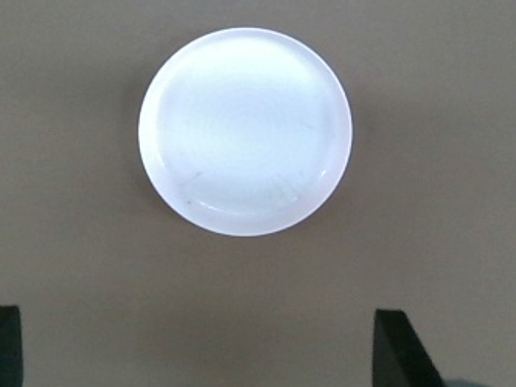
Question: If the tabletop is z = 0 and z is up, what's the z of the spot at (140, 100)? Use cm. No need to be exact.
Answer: 0 cm

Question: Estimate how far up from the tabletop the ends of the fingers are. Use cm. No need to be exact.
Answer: 37 cm

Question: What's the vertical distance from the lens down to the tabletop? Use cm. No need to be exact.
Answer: 53 cm

